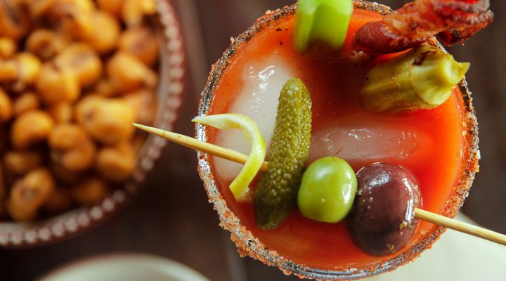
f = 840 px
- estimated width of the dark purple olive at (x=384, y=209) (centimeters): 1.9
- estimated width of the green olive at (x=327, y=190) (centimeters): 2.0
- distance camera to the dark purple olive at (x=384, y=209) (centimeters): 26.2
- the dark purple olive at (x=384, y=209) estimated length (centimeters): 2.9
